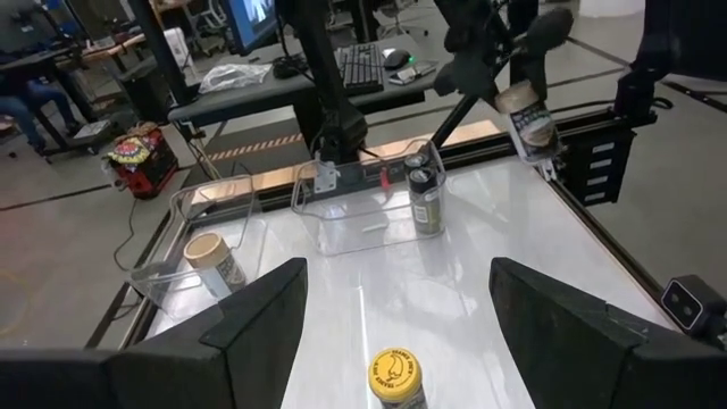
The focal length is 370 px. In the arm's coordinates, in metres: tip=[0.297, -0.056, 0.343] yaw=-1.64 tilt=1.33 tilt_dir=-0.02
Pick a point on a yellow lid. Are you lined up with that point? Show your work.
Yellow lid: pixel (394, 370)
Spot straight below the gripper: below the picture
Gap right in the picture ≈ -0.031 m
Gap up in the picture ≈ 0.115 m
Picture right, in the arm's axes = (cos(yaw), sin(yaw)) = (cos(-1.64), sin(-1.64)) = (-0.069, -0.998)
Picture up, in the arm's axes = (-sin(yaw), cos(yaw)) = (0.998, -0.069)
Move = gap right × picture right + gap up × picture up = -0.031 × (-0.069, -0.998) + 0.115 × (0.998, -0.069) = (0.117, 0.023) m
Target = tip + move = (0.297, -0.056) + (0.117, 0.023) = (0.414, -0.033) m
Length of the move = √(0.117² + 0.023²) = 0.119 m
Lined up (within 0.02 m)? 0.119 ≥ 0.02, so no
